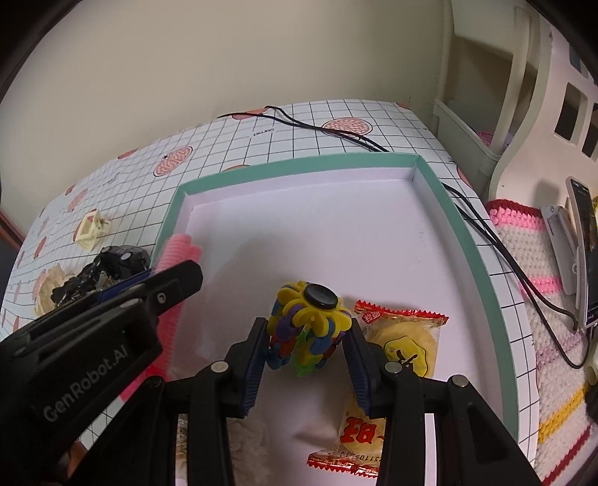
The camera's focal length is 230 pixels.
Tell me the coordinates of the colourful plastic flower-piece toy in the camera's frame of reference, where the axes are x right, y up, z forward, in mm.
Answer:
2, -24, 96
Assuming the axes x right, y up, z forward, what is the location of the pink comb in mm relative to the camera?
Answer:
-73, 8, 119
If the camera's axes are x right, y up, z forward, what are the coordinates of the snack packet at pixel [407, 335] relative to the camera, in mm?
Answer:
52, -35, 102
